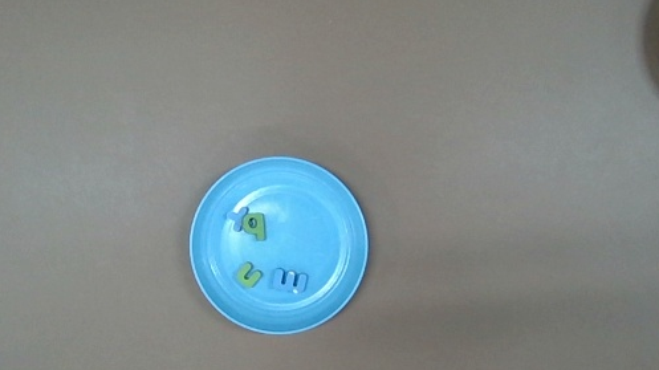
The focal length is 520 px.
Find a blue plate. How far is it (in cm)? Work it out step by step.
Position in the image: (280, 228)
Endpoints: (190, 245), (367, 245)
Size in the image = 367 − 190 = 177 px
True size ≈ 20.0 cm
Depth = focal length × true size / size in the image = 520 × 20.0 / 177 = 58.8 cm
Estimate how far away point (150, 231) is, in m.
0.595
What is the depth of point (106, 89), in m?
0.585
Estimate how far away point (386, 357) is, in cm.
61.5
